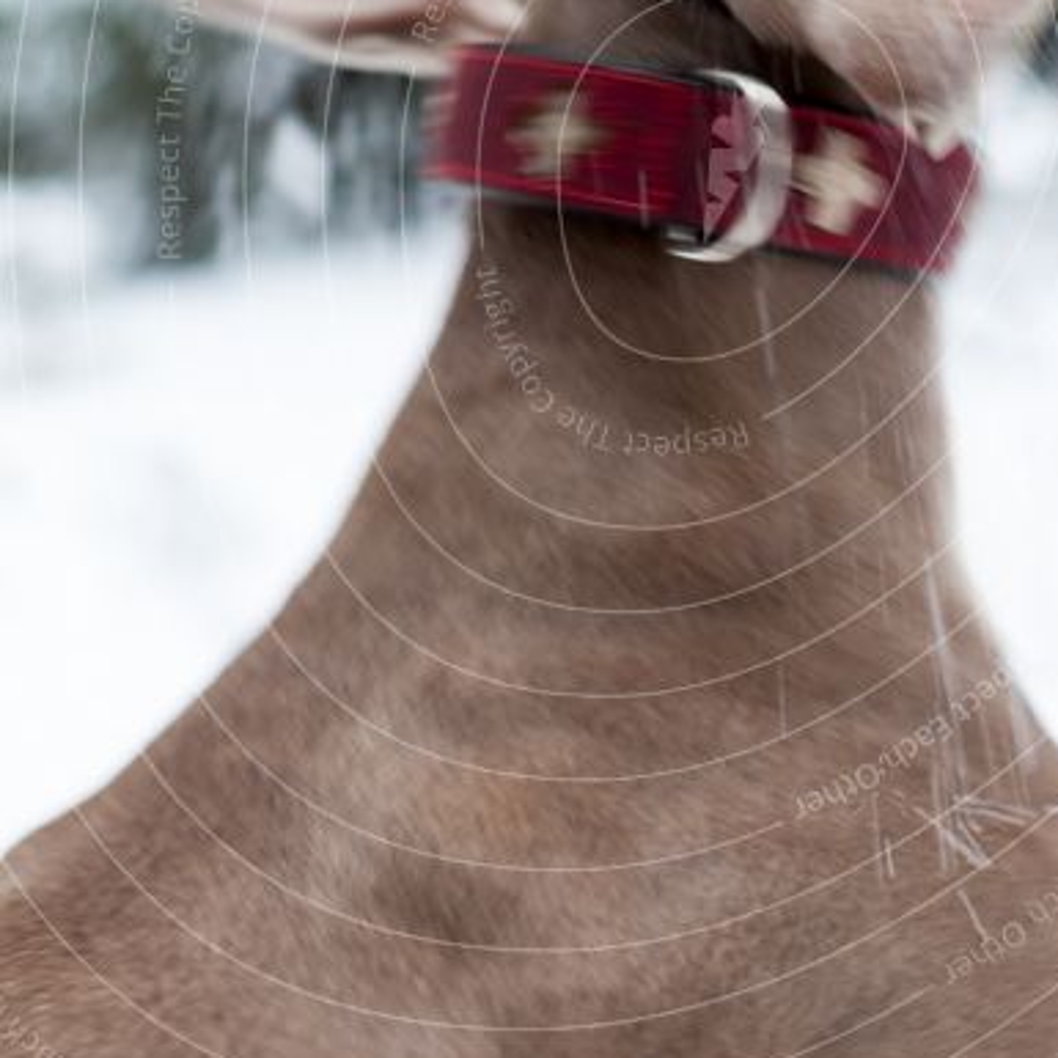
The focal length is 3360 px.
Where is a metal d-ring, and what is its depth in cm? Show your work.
Position in the image: (751, 171)
Endpoints: (732, 259), (768, 86)
Size in the image = √((768 − 732)² + (259 − 86)²) = 177 px
Real size ≈ 4.4 cm
Distance = focal length × real size / size in the image = 3360 × 4.4 / 177 = 83.5 cm
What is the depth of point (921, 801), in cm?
84.5
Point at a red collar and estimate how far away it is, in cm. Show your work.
Position in the image: (699, 160)
Endpoints: (446, 111), (963, 215)
Size in the image = √((963 − 446)² + (215 − 111)²) = 527 px
Real size ≈ 13.1 cm
Distance = focal length × real size / size in the image = 3360 × 13.1 / 527 = 83.5 cm
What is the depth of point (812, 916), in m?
0.833
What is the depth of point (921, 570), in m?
0.873
